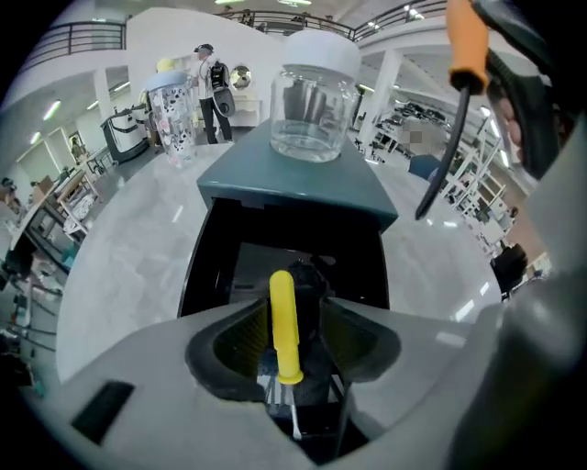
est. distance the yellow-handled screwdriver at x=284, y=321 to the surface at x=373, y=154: 277cm.
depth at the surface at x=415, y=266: 19cm.
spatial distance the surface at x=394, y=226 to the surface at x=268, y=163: 27cm.
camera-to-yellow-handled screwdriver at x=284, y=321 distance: 9cm.
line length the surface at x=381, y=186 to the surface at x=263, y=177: 10cm.
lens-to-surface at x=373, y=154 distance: 204cm.
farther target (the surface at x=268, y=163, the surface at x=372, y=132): The surface at x=372, y=132.
